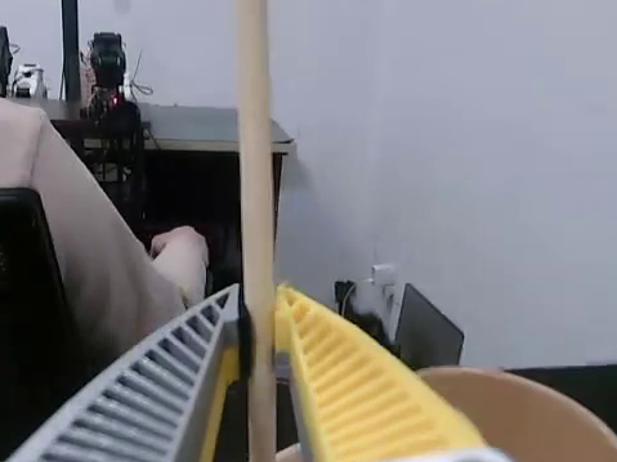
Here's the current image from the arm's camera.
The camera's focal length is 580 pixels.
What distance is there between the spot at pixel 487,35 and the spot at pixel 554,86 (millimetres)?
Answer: 219 mm
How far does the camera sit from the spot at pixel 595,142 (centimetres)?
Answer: 86.3 cm
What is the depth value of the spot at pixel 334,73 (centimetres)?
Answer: 162.1 cm
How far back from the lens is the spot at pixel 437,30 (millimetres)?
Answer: 1265 mm
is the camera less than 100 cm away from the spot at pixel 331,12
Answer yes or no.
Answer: No
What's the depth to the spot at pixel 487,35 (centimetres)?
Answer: 109.3 cm
